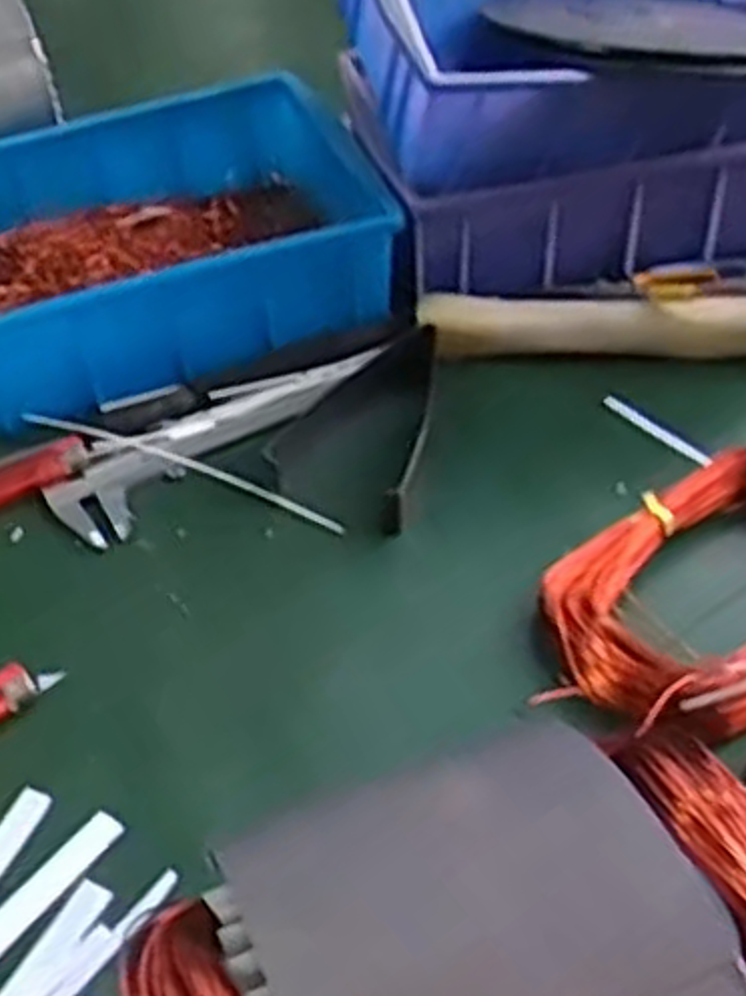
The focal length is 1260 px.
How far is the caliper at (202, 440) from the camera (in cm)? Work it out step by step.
Opposite edges: (93, 548), (371, 349)
True size ≈ 19.7 cm
Apparent size = √((371 − 93)² + (548 − 349)²) = 342 px
Depth = focal length × true size ÷ apparent size = 1260 × 19.7 ÷ 342 = 72.6 cm
